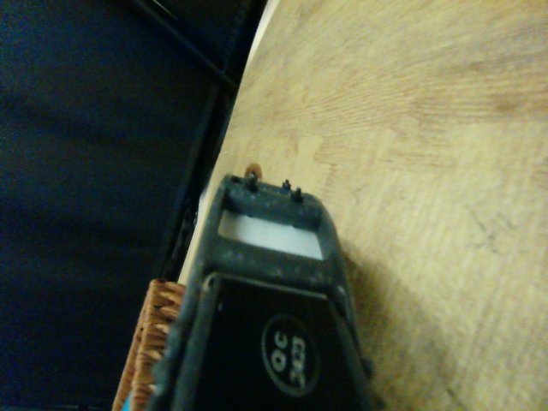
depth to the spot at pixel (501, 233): 7.0 cm
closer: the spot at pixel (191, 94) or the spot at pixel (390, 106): the spot at pixel (390, 106)
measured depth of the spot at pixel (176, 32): 53.8 cm
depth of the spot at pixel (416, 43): 12.6 cm
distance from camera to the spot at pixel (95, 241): 49.1 cm
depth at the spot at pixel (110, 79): 50.5 cm
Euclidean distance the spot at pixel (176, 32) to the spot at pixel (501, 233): 64.7 cm
